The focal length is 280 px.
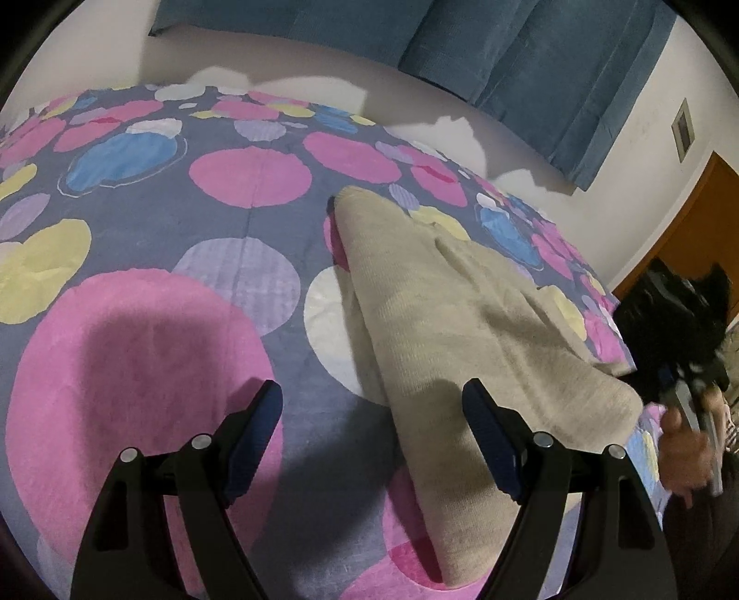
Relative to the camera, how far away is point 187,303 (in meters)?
0.133

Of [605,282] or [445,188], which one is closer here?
[445,188]

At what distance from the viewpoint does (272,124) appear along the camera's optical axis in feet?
1.119

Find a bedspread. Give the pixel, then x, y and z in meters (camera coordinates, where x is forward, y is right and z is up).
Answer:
(184, 222), at (0.167, -0.137, 0.064)

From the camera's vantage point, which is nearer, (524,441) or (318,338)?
(524,441)

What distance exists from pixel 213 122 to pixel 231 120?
0.098 feet

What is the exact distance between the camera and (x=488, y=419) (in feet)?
0.293

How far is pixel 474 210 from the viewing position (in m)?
0.427

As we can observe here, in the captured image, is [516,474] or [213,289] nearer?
[516,474]

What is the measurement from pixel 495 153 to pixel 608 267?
1485 millimetres

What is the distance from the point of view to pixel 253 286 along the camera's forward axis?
0.162m

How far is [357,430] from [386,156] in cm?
42.4

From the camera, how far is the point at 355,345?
0.551 feet

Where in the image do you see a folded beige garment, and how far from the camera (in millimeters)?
(452,332), 162 millimeters

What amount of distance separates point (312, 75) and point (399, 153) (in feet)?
0.976

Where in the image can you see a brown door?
[693, 222]

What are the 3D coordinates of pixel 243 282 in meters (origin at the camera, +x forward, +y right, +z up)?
(0.161, -0.079, 0.016)

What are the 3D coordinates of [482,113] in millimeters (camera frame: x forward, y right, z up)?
(602, 307, 541)

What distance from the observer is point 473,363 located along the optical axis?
15.1 cm

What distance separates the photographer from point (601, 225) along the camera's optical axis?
1077mm
